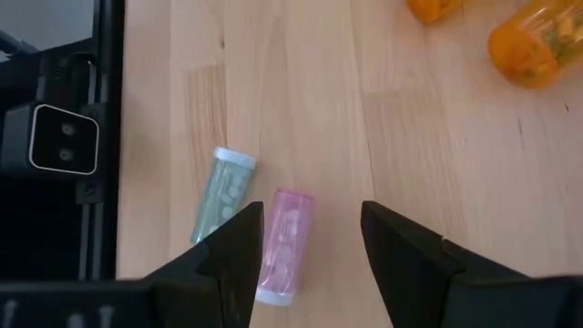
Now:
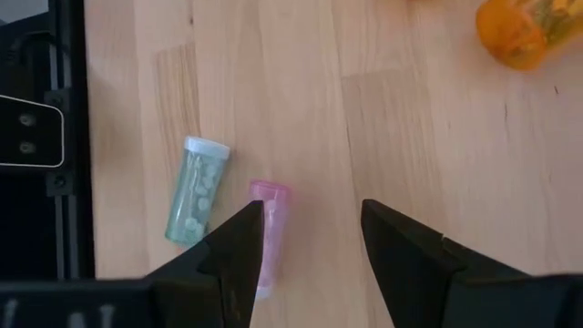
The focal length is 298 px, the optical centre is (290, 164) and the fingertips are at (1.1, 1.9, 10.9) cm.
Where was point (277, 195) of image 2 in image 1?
[301, 204]
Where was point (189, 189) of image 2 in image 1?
[216, 197]
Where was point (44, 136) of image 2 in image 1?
[81, 145]
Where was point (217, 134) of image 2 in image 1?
[243, 146]
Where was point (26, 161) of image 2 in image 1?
[63, 167]
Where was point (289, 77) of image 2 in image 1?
[312, 95]
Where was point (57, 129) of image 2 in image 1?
[93, 139]
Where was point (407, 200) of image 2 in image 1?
[427, 209]
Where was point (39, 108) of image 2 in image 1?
[79, 119]
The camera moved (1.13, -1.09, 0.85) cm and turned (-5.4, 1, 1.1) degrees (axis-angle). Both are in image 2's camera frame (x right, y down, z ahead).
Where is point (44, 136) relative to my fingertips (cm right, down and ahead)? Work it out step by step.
Match in image 1: (81, 145)
Lens distortion: small, but the shift is too small to rely on once the turn is undone
Estimated depth ~ 19.2 cm
Right of the camera ~ -16.1 cm
Down from the camera ~ -1.8 cm
From the fingertips = (right, down, depth) - fingertips = (-16.1, -1.8, 19.2) - (1.1, 1.9, 10.9) = (-17.2, -3.7, 8.3) cm
Between the fingers? no
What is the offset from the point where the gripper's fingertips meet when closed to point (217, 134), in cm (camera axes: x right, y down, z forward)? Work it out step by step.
Match in image 1: (243, 146)
Lens distortion: small
With the camera's turn undone = (243, 146) rotated by (5.4, -1, -1.1) degrees = (237, 118)
Parallax in x = 237 - 217 = 20 px
Pixels from centre = 237 - 290 = -53 px
Depth = (focal length * move right - pixels from centre * move ahead) / parallax = (298 * 1.13 - (-53) * 0.85) / 20 = (336.74 - (-45.05)) / 20 = 381.79 / 20 = 19.1 cm
Right of the camera = (x - centre x) * depth / focal length = (217 - 290) * 19.1 / 298 = -4.7 cm
Down from the camera = (y - centre y) * depth / focal length = (134 - 164) * 19.1 / 298 = -1.9 cm
From the fingertips = (right, down, depth) - fingertips = (-4.7, -1.9, 19.1) - (1.1, 1.9, 10.9) = (-5.8, -3.8, 8.2) cm
Between the fingers? no
